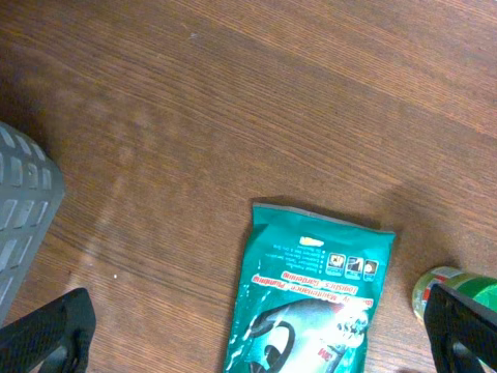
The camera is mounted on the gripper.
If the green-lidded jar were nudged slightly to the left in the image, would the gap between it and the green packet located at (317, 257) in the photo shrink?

yes

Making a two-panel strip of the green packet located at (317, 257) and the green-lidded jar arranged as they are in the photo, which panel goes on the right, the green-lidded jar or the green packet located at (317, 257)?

the green-lidded jar

